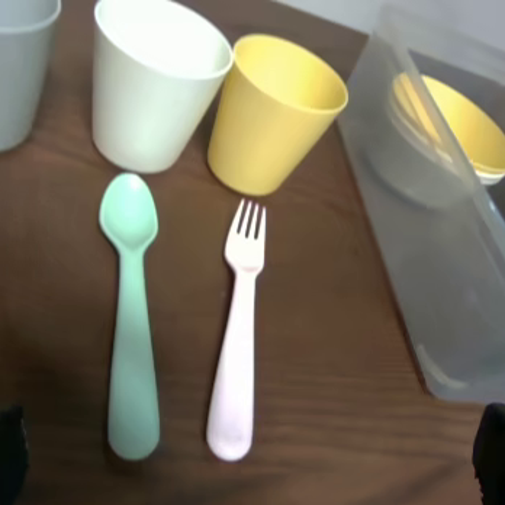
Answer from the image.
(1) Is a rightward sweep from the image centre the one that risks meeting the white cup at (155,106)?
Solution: no
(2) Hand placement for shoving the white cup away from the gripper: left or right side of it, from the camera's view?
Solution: right
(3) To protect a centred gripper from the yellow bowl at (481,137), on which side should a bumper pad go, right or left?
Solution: right
